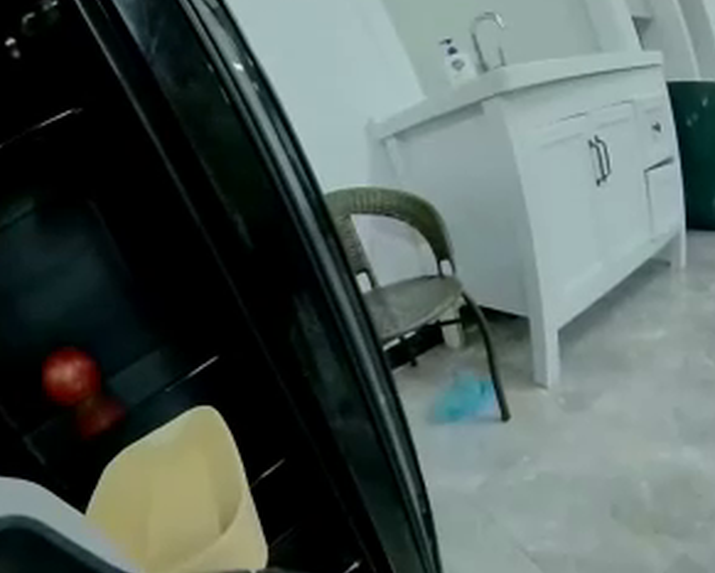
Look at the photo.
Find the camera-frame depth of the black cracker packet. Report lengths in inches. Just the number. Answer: Not visible.
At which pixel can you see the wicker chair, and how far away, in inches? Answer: <399, 266>, 49.9 in
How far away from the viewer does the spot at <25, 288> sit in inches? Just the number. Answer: 14.8
